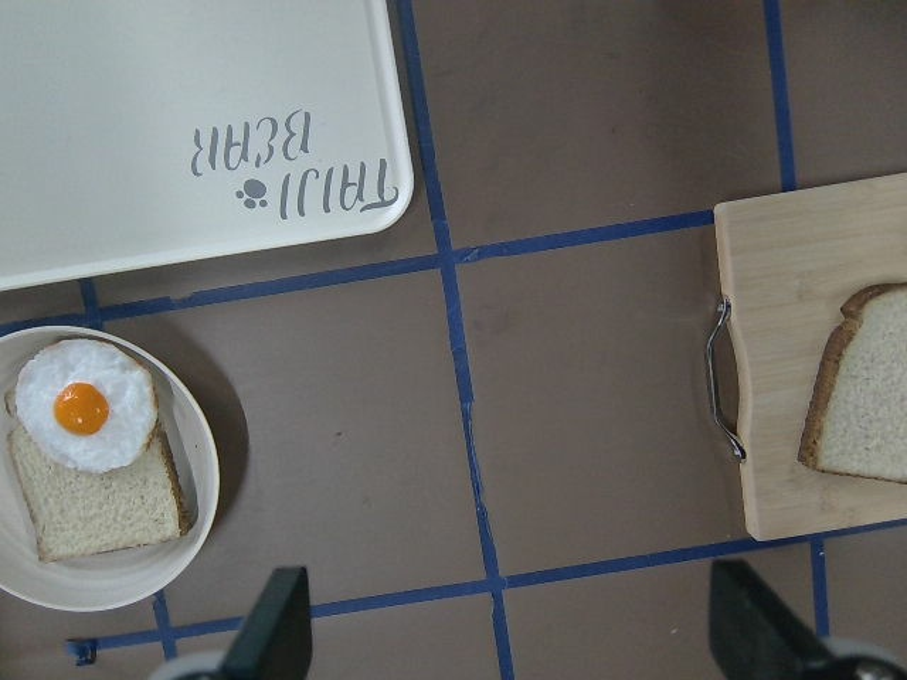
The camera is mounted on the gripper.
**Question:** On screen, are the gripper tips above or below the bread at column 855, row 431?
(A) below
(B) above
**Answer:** A

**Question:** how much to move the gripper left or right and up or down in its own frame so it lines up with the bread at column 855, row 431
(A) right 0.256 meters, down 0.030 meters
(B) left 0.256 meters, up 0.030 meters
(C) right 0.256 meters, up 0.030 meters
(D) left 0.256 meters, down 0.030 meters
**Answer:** A

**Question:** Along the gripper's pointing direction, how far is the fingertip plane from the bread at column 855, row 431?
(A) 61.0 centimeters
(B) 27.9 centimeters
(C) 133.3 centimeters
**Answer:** B

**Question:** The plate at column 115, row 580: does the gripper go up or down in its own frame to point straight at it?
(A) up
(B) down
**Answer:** B

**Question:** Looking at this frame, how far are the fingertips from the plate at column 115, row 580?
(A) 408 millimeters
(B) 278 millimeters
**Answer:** A

